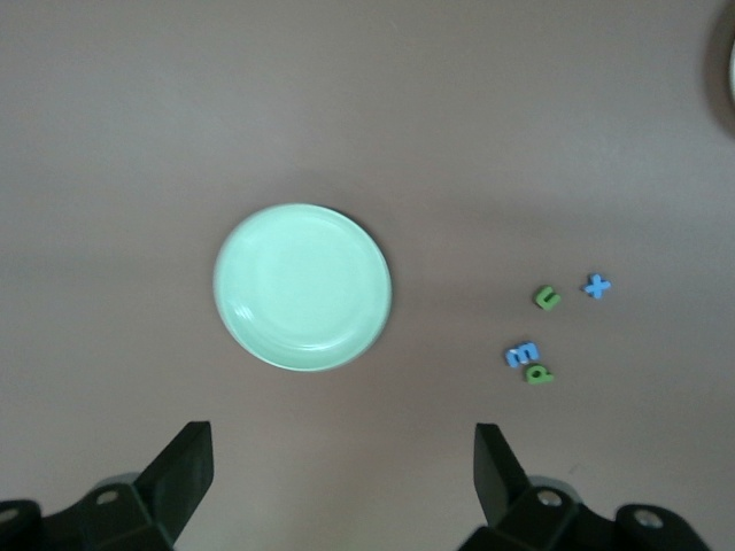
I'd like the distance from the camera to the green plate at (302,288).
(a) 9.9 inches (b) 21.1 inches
b
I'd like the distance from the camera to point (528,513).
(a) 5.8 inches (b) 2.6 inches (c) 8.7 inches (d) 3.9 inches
d
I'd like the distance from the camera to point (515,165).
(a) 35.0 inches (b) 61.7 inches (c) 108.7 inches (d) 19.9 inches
d
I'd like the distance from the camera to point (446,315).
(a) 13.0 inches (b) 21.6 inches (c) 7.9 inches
b
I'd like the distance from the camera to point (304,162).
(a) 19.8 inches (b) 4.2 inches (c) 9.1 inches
a
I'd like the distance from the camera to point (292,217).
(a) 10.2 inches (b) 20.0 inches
b
